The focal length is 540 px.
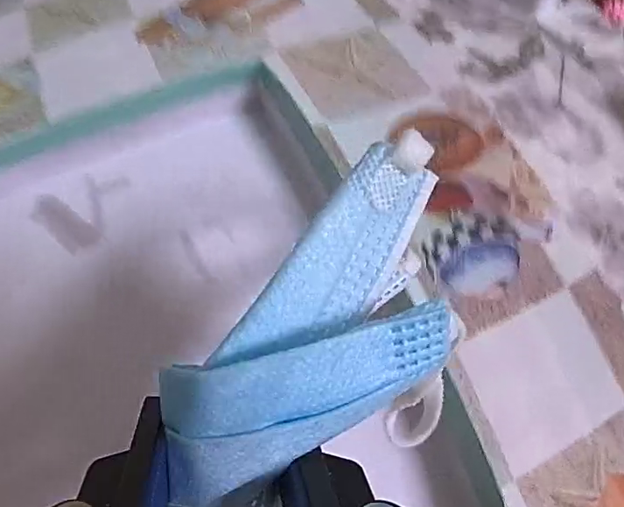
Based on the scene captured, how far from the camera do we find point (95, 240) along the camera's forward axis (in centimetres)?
22.2

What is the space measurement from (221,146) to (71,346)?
0.116 m

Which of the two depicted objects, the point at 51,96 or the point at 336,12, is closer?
the point at 51,96

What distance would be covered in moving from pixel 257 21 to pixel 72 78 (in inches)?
4.47

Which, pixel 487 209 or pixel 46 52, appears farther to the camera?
pixel 46 52

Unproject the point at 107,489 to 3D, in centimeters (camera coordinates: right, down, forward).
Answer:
(-3.3, 4.0, 7.9)

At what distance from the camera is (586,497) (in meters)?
0.187

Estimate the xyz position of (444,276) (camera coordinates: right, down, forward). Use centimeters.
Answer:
(5.8, 1.0, 22.9)

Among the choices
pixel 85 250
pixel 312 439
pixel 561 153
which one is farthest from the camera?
pixel 561 153

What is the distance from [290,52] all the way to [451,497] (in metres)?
0.236

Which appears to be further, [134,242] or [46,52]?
[46,52]

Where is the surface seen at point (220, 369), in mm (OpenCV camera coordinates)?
(-15, 20, 89)

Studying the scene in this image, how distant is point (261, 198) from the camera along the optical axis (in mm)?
238

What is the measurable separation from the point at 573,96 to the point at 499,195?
10.4 cm

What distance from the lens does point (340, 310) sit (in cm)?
9.7

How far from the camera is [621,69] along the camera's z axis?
31.2 cm

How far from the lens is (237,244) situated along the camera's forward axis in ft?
0.740

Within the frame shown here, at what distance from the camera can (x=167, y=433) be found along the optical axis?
9.2 centimetres

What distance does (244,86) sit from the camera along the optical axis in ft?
0.817

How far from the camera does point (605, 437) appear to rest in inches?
7.84

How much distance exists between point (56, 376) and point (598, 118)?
0.318 metres

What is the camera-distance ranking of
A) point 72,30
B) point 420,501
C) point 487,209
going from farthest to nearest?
1. point 72,30
2. point 487,209
3. point 420,501

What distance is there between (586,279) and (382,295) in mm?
178
